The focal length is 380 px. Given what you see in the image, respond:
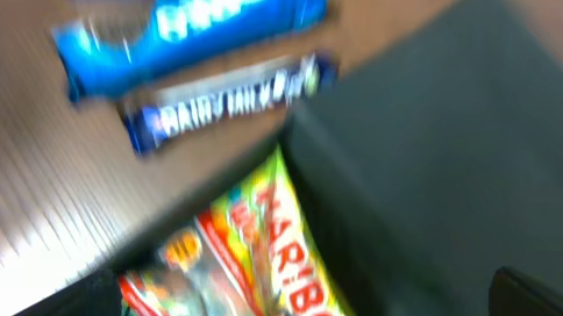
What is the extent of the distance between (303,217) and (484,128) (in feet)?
0.505

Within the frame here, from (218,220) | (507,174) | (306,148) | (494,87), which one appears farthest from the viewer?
(494,87)

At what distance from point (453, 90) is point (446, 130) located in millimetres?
47

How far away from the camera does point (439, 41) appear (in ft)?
1.001

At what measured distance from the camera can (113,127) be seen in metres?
0.268

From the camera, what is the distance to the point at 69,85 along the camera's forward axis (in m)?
0.238

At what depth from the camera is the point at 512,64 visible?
1.026 ft

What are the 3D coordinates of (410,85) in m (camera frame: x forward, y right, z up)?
(0.256, 0.088, 0.050)

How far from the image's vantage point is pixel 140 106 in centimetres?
27.3

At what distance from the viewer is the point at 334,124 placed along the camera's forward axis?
205 millimetres

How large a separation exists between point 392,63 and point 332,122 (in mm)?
87

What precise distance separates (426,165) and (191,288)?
0.160 m

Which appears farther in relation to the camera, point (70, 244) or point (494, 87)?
point (494, 87)

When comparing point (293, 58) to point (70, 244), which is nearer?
point (70, 244)

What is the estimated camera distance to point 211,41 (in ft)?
0.828

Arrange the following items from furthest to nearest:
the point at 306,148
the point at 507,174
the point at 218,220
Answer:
the point at 507,174, the point at 218,220, the point at 306,148

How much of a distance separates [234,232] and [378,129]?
0.108 m

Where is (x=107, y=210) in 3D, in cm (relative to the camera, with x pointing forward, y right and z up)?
(25.7, -11.6, -3.5)

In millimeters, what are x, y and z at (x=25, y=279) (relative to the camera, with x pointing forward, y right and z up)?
(244, -162, -77)

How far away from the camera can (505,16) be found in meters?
0.322

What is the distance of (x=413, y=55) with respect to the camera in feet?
0.907

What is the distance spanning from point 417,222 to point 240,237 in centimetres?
10.5

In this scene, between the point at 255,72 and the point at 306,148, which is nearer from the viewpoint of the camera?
the point at 306,148
